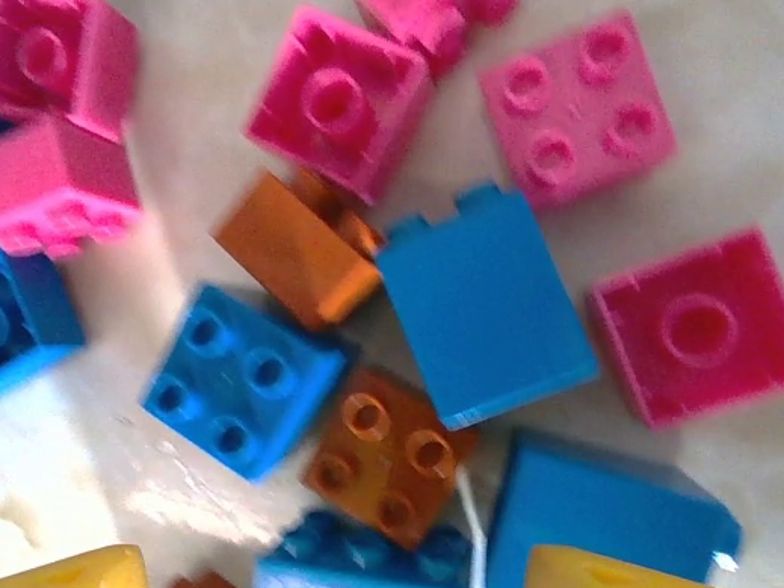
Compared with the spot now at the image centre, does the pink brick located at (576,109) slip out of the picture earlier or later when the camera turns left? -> Earlier.
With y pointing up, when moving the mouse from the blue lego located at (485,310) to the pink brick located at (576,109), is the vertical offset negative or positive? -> Positive.
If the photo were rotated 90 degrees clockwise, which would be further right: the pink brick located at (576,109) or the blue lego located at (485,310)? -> The pink brick.
